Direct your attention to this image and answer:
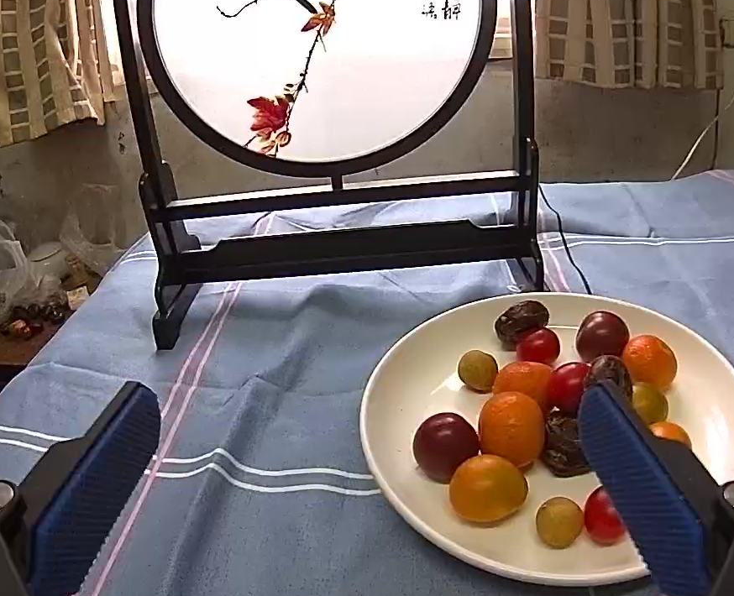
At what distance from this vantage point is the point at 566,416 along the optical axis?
11.37 inches

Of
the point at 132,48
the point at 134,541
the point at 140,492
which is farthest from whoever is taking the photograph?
the point at 132,48

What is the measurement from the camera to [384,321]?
457 millimetres

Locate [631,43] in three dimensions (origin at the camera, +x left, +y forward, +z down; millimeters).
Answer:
(-512, 805, -475)

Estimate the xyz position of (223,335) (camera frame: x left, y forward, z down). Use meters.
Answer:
(0.126, 0.445, 0.034)

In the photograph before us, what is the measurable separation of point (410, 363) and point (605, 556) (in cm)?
19.0

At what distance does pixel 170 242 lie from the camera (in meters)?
0.471

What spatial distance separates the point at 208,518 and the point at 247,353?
17.1 cm

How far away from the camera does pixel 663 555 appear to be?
0.069 meters

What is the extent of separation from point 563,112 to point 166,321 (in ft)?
3.189

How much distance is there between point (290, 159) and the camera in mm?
431

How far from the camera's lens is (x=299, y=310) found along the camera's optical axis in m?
0.469

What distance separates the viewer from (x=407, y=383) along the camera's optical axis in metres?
0.355

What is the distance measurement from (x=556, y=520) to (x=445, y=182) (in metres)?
0.302

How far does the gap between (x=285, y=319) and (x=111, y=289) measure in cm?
21.7

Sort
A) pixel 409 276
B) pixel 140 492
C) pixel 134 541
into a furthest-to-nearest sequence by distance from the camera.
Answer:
1. pixel 409 276
2. pixel 140 492
3. pixel 134 541

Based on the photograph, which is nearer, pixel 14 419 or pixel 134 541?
pixel 134 541

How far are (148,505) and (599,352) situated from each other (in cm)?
32.3

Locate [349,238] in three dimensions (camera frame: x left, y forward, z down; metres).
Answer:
(0.016, 0.475, -0.055)

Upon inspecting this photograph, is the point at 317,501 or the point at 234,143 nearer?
the point at 317,501

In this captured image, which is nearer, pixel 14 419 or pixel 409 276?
pixel 14 419

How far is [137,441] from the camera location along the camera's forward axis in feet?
0.328

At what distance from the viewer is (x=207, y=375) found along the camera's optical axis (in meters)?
0.401
